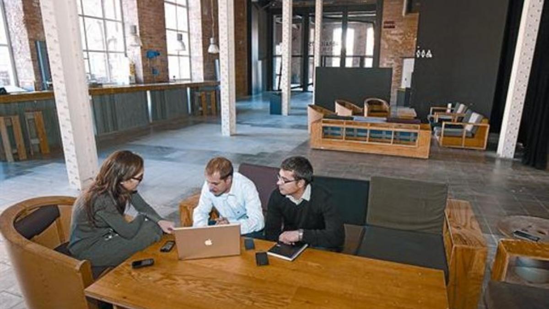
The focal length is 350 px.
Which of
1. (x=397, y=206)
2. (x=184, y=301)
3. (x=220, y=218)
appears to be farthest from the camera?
(x=397, y=206)

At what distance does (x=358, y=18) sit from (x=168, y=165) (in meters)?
17.5

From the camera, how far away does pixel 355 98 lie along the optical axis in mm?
11000

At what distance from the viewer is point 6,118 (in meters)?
6.10

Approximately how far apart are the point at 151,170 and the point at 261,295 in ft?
15.3

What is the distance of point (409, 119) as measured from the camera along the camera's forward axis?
7.30m

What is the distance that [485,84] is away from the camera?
29.2 feet

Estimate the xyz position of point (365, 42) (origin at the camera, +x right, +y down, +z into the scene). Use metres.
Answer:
(5.33, -6.58, 20.55)

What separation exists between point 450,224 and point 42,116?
23.5ft

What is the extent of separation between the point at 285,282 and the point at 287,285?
0.08 ft

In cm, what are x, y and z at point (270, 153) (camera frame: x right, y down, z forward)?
(-8, -3, 691)

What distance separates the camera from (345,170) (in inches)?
230

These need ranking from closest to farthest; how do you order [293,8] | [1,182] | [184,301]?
[184,301] < [1,182] < [293,8]

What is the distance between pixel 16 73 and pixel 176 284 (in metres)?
8.62

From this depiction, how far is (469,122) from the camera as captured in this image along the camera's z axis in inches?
298

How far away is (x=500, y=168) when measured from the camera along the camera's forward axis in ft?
20.1

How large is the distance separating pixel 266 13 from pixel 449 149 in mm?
14243

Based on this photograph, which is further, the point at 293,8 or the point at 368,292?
the point at 293,8

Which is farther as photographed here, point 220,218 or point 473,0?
point 473,0

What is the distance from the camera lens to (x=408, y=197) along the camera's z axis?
2.92 m

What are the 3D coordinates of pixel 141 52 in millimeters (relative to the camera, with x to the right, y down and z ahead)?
(-4003, -3062, 10500)

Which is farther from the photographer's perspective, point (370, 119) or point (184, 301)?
point (370, 119)

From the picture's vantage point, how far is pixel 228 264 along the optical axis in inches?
70.4
